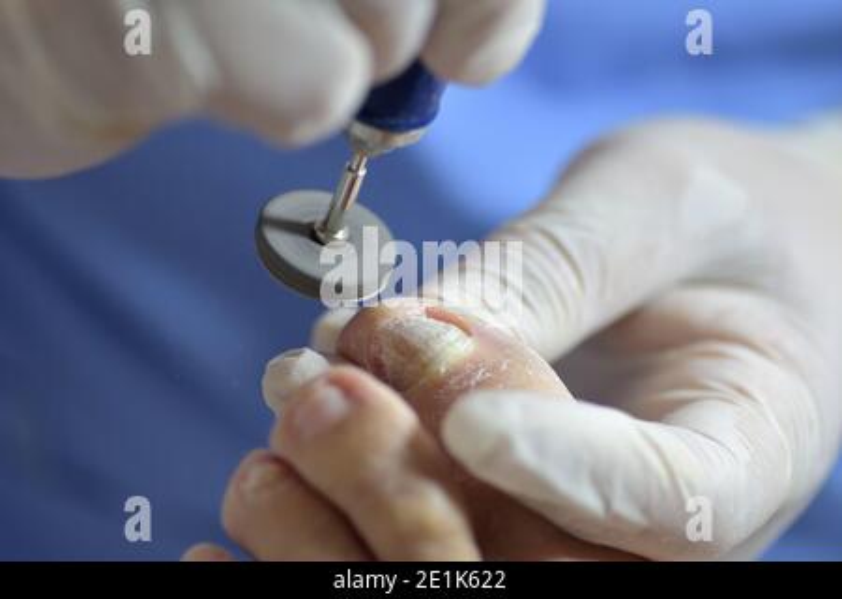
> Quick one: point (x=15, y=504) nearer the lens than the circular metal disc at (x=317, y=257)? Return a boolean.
False
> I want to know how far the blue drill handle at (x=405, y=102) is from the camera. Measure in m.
0.265 m
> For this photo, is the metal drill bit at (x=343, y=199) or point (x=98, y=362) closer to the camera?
The metal drill bit at (x=343, y=199)
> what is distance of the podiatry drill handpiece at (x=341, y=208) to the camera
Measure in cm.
28.9 cm
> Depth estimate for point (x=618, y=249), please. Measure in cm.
36.3 cm
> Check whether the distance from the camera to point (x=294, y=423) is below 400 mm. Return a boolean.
True
